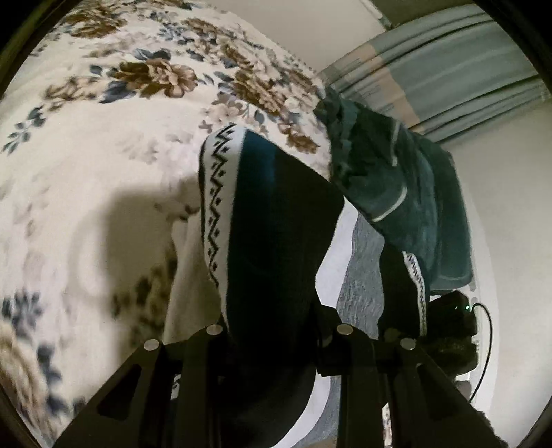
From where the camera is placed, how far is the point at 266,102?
0.368m

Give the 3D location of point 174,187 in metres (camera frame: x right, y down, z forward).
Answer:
(-0.110, -0.048, 0.207)

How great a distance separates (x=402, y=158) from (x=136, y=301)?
0.562 meters

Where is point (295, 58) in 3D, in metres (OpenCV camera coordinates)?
(0.074, -0.651, 0.595)

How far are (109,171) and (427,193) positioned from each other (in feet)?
2.348

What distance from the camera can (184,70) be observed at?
0.250m

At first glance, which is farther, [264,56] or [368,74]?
[368,74]

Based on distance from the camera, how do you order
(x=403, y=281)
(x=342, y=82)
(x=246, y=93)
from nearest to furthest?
(x=403, y=281) → (x=246, y=93) → (x=342, y=82)

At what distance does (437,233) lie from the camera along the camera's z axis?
0.557 metres

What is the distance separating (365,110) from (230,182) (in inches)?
25.37

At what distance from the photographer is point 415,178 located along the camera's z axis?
0.425 metres

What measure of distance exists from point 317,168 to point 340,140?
171 millimetres

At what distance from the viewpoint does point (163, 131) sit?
0.685 ft

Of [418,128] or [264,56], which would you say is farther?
[418,128]

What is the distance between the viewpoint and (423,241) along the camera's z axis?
51.9cm

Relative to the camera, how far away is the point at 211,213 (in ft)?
0.319

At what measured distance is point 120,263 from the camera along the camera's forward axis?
0.153 m
